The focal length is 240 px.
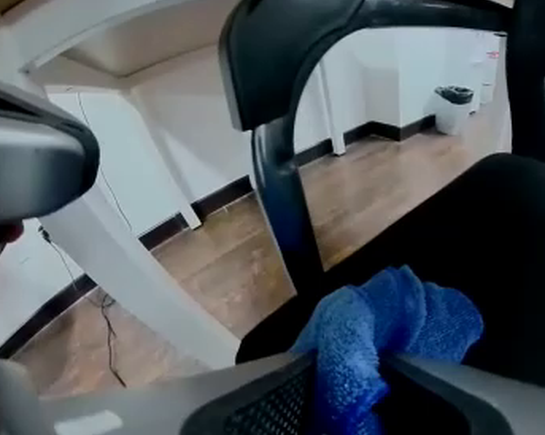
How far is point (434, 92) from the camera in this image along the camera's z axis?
1.211 m

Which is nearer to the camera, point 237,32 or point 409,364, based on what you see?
point 409,364

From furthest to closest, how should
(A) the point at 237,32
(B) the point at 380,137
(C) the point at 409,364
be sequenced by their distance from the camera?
(B) the point at 380,137 → (A) the point at 237,32 → (C) the point at 409,364

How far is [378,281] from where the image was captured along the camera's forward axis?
0.356 ft

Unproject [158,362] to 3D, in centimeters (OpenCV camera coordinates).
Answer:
(-41.0, 46.5, 74.2)

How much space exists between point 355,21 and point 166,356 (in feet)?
3.110

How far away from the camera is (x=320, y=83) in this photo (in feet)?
3.955

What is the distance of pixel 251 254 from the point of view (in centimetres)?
95.1

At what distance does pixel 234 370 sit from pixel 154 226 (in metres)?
1.236

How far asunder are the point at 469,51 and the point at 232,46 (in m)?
2.057

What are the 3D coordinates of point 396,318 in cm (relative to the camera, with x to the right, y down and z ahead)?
(5.4, 4.7, 9.4)

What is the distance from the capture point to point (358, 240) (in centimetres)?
81.2

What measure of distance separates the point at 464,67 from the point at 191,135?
1831 millimetres

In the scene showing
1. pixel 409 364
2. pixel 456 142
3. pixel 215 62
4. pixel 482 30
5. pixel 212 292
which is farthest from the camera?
pixel 456 142

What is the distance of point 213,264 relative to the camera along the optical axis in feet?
3.241

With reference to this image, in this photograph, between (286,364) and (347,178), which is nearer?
(286,364)

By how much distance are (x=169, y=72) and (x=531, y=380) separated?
50.22 inches

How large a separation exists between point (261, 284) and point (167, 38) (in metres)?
0.886

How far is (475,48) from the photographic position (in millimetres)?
1140

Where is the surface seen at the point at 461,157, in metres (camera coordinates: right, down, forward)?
(1.003, -0.355, 1.017)

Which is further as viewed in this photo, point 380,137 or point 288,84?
point 380,137

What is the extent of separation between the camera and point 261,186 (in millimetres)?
148

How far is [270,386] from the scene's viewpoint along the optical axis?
72mm
